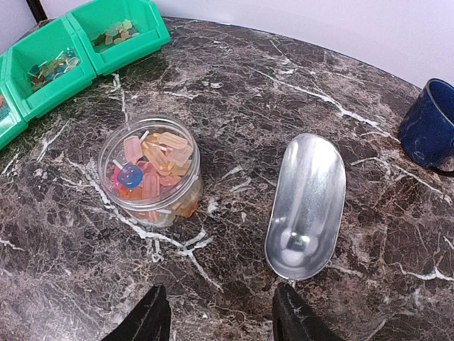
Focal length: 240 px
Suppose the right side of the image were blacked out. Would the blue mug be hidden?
Yes.
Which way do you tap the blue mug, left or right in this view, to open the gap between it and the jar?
Right.
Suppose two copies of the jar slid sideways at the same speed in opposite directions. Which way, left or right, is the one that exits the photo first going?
Left.
